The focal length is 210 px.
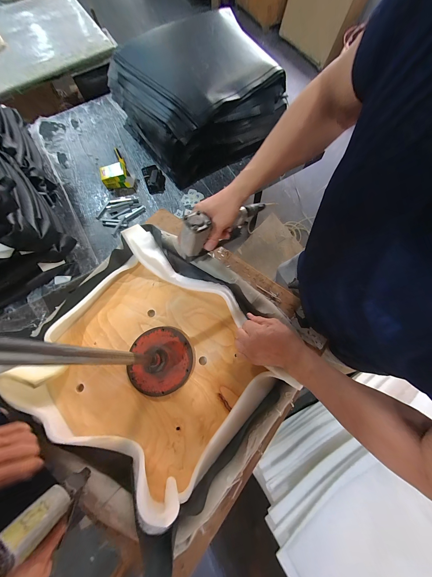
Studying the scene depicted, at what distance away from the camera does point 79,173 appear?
1148 millimetres

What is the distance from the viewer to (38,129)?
1239 mm

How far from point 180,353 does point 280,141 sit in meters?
0.466

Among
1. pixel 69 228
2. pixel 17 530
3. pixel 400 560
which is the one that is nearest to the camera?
pixel 17 530

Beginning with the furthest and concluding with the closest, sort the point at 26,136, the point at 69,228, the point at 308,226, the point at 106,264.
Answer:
the point at 308,226
the point at 26,136
the point at 69,228
the point at 106,264

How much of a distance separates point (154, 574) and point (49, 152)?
1647 mm

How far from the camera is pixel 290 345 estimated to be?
401 millimetres

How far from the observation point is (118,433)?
1.448 feet

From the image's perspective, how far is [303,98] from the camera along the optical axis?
1.114 ft

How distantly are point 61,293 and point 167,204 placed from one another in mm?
616

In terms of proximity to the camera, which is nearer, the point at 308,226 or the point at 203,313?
the point at 203,313

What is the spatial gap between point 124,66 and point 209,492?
1.486m

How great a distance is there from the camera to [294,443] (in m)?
1.038

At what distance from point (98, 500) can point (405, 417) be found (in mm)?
536

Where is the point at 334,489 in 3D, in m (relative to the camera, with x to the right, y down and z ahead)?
(0.399, 0.676, 0.710)

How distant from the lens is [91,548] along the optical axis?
1341 millimetres

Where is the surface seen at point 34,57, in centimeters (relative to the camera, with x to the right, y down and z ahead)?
(-141.5, -180.7, 173.5)

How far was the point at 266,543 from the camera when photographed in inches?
46.61

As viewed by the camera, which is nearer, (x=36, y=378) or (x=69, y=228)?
(x=36, y=378)

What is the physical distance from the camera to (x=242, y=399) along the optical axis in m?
0.455

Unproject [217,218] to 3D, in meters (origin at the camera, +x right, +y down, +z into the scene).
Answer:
(0.004, -0.140, 0.435)

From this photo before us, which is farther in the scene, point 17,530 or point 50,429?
point 50,429

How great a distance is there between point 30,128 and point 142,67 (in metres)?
0.788
